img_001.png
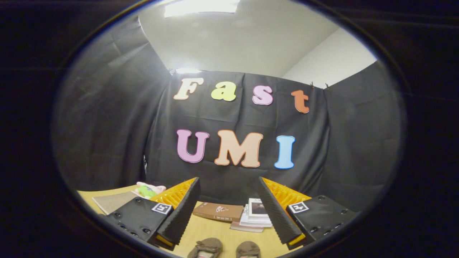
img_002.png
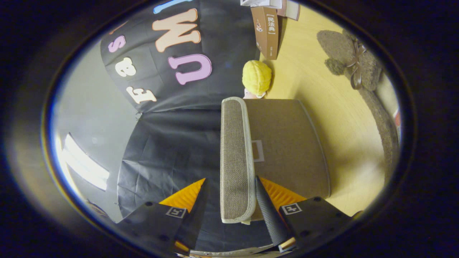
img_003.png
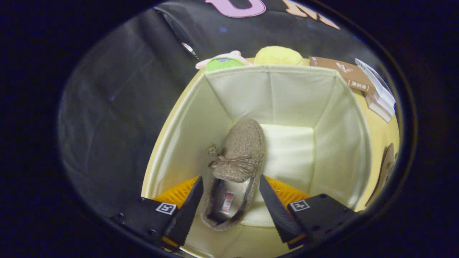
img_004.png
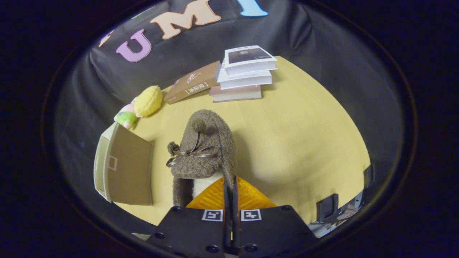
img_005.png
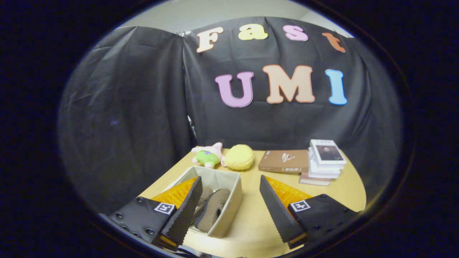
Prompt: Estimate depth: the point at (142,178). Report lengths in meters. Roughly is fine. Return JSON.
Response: {"estimate_m": 0.51}

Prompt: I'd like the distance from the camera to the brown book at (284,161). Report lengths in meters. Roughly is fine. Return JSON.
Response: {"estimate_m": 0.55}

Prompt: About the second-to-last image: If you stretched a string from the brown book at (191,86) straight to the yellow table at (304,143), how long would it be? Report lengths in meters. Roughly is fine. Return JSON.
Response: {"estimate_m": 0.42}

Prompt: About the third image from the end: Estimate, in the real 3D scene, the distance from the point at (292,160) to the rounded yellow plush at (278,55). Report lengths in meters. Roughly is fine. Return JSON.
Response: {"estimate_m": 0.32}

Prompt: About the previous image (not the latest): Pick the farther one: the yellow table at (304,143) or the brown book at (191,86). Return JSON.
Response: {"estimate": "brown book"}

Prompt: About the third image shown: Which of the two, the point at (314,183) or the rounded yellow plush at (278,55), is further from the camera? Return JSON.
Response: {"estimate": "rounded yellow plush at (278,55)"}

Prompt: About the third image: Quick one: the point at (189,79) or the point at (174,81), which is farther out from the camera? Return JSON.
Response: {"estimate": "point at (189,79)"}

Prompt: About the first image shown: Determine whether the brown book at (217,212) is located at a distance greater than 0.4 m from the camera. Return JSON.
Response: {"estimate": true}

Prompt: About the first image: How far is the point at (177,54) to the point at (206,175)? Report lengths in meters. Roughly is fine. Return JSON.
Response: {"estimate_m": 2.60}

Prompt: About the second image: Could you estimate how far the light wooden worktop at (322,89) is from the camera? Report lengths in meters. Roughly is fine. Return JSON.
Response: {"estimate_m": 0.17}

